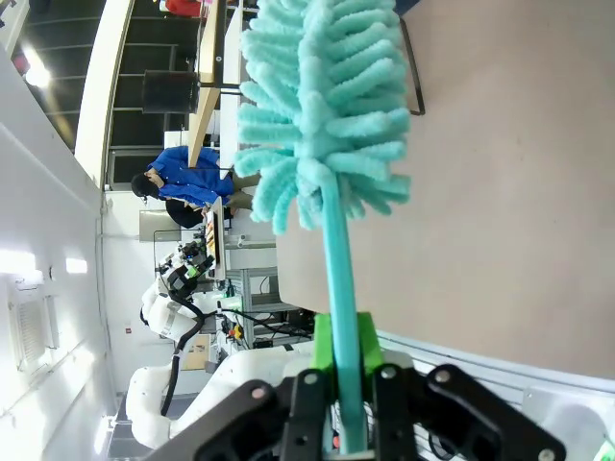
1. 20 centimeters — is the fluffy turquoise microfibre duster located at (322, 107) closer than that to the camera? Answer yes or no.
yes
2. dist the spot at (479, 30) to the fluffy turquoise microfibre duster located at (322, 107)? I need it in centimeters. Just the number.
42.4
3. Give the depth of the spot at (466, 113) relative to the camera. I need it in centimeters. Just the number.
43.5
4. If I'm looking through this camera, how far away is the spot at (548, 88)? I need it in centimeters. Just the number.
30.2
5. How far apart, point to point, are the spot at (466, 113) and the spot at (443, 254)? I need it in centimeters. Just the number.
21.2
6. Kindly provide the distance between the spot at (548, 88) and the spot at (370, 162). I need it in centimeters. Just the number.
34.2
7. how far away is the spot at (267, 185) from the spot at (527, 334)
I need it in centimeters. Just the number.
38.2
